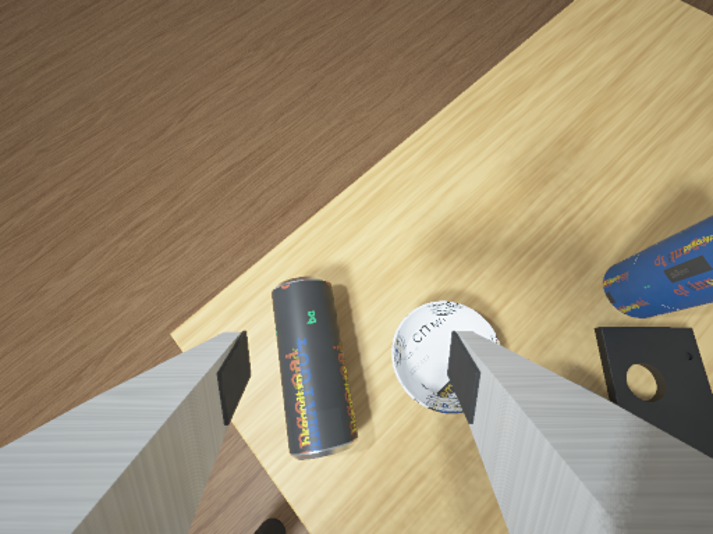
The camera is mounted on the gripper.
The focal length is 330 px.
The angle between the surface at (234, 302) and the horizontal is 0°.
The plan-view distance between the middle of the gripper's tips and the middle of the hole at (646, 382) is 22.6 cm.
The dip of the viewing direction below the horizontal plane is 71°.
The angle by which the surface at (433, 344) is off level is 0°.
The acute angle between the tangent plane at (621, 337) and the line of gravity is 90°.
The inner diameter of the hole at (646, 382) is 3.0 cm.
